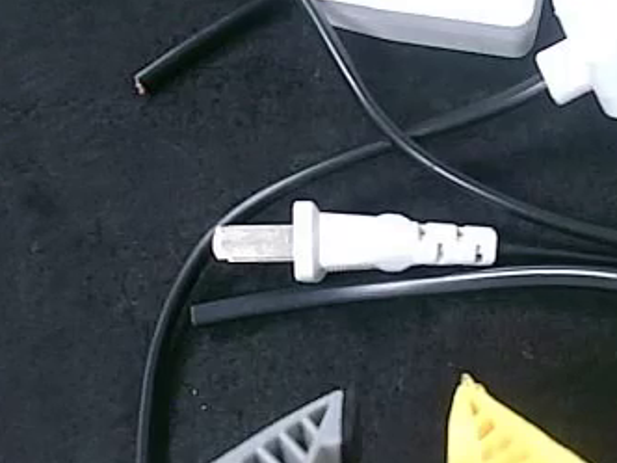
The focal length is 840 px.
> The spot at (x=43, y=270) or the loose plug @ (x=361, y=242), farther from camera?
The spot at (x=43, y=270) is deeper.
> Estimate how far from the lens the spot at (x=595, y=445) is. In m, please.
Close to 0.152 m.
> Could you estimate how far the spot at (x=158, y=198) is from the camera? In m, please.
Around 0.190 m.
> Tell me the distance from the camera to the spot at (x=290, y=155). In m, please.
Around 0.187 m.
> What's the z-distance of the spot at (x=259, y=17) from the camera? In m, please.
It's 0.202 m away.
